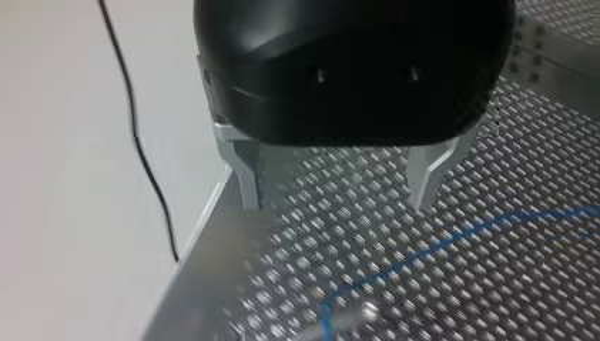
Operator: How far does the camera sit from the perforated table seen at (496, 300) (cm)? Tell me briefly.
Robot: The perforated table seen at (496, 300) lies at roughly 39.7 cm from the camera.
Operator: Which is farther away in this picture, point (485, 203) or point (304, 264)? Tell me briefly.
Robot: Of point (485, 203) and point (304, 264), the more distant from the viewpoint is point (485, 203).
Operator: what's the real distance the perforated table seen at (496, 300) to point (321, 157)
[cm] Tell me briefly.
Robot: The distance separating the perforated table seen at (496, 300) and point (321, 157) is roughly 21.0 cm.
